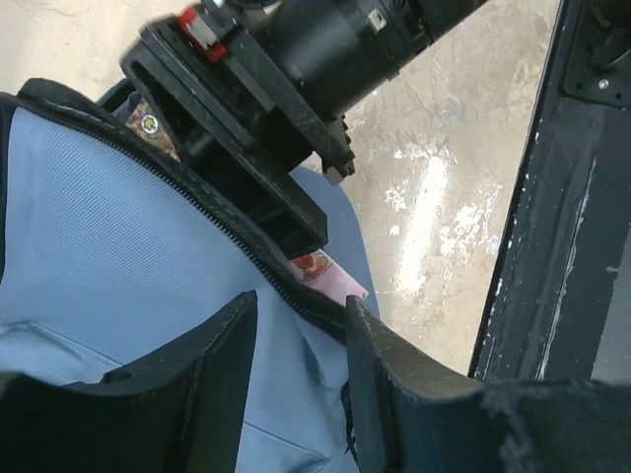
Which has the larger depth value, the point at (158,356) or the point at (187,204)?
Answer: point at (187,204)
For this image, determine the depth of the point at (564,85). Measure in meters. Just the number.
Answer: 0.383
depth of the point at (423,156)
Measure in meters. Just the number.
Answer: 0.392
